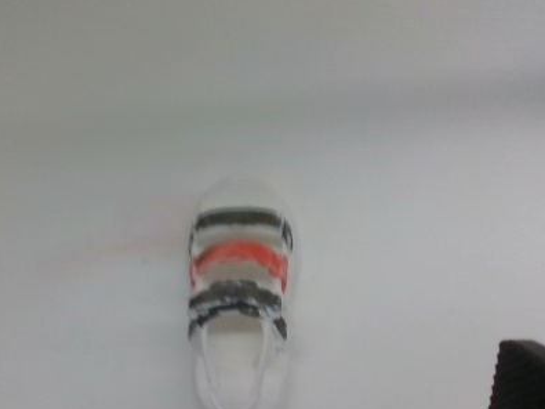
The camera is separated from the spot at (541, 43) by thirty-seven centimetres.
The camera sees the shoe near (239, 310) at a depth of twenty-eight centimetres.
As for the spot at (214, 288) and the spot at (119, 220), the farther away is the spot at (119, 220).
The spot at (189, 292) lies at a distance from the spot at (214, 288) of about five centimetres.
